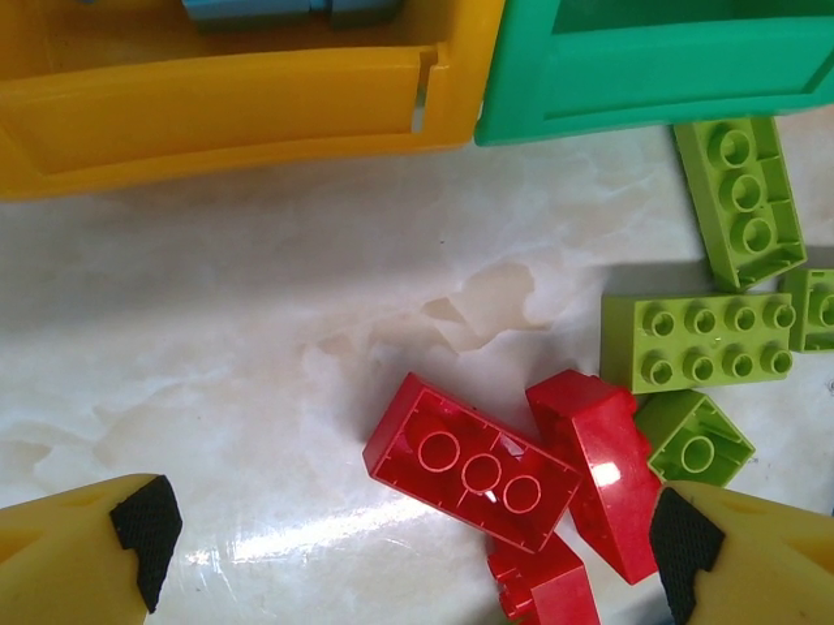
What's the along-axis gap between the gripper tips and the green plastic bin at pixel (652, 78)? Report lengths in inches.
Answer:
3.2in.
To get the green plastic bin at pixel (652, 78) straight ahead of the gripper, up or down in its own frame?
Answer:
Up.
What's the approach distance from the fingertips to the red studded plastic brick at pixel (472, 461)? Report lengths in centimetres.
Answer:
5.8cm.
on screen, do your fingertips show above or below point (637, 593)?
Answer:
Above.
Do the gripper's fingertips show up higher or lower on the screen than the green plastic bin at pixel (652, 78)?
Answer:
Lower.
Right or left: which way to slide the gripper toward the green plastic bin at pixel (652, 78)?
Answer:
Right.
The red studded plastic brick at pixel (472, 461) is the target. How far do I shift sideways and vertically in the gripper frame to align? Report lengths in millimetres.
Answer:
Right: 19mm, down: 42mm.
